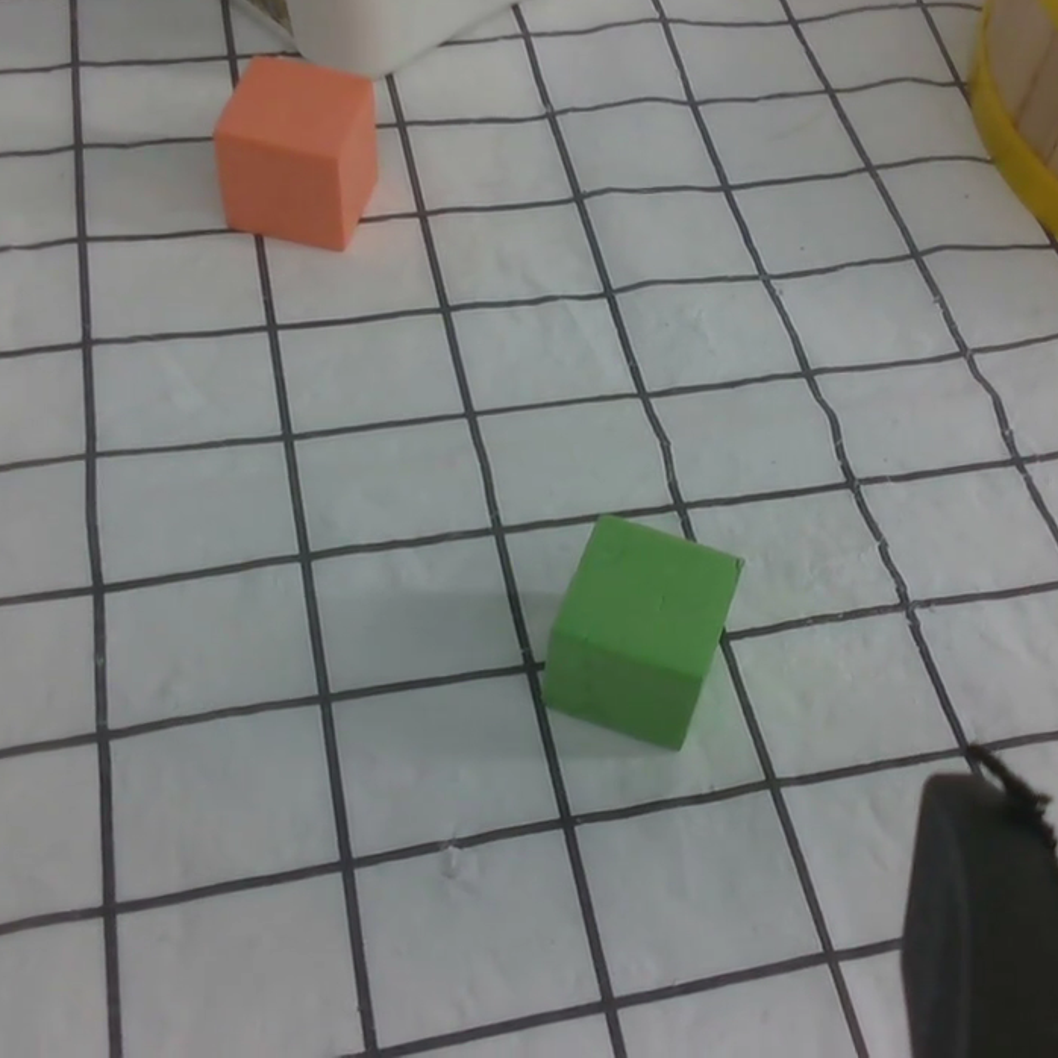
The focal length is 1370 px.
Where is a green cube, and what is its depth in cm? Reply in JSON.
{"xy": [647, 600], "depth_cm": 29.2}
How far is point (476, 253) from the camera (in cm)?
39.7
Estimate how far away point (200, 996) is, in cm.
27.0
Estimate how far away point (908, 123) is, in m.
0.446
